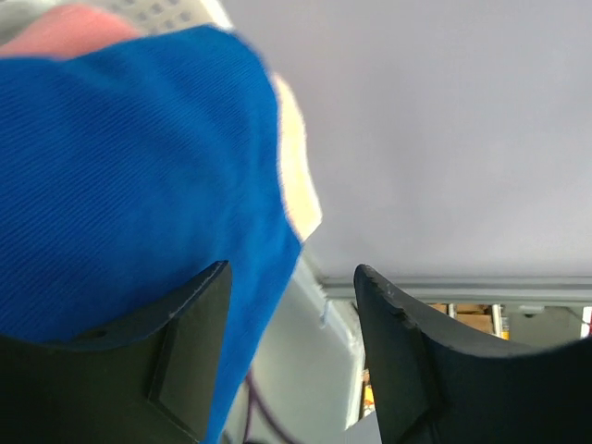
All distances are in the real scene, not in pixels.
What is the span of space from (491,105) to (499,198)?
13.1cm

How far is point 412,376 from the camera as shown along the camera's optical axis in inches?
3.08

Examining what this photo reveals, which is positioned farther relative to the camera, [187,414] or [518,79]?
[518,79]

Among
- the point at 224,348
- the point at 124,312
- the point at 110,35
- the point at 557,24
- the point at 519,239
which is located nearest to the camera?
the point at 124,312

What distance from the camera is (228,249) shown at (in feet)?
0.534

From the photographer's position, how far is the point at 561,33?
0.838 ft

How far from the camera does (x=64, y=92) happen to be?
0.335 feet

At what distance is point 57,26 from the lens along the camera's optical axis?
127mm

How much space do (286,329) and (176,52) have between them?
1.320 ft

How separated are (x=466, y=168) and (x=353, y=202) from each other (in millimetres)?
134

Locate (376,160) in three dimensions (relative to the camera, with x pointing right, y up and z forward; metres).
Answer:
(0.085, 0.070, 0.386)

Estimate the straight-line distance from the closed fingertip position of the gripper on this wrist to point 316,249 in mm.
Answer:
404

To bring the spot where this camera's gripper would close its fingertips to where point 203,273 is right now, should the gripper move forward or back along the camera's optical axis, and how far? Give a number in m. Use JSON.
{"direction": "back", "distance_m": 0.024}

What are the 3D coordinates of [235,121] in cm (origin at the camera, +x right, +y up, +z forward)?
(-2.7, 4.5, 15.7)

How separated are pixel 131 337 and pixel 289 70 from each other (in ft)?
0.969

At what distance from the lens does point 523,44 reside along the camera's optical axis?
26.4 cm

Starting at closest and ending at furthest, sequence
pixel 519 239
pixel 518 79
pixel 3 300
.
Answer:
pixel 3 300, pixel 518 79, pixel 519 239

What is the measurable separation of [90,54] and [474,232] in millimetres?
452

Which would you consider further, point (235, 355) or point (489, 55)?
point (489, 55)

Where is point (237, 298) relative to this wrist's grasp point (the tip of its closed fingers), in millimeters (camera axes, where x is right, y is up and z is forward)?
(-27, -16, 25)

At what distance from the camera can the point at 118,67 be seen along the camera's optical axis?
11.8cm

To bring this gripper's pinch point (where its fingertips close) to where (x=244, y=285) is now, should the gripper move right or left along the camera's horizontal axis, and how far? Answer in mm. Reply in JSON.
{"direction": "left", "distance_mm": 24}

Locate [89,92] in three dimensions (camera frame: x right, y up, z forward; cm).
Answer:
(-6.2, 4.0, 10.7)

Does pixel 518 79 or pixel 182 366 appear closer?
pixel 182 366

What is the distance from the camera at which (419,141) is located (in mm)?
355

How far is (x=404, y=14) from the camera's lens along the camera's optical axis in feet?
0.861

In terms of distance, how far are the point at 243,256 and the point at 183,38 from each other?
9.8 centimetres
